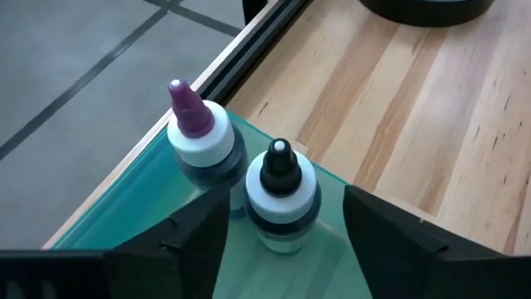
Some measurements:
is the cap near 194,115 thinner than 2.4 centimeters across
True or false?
true
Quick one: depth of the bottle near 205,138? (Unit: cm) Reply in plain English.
It's about 12 centimeters away.
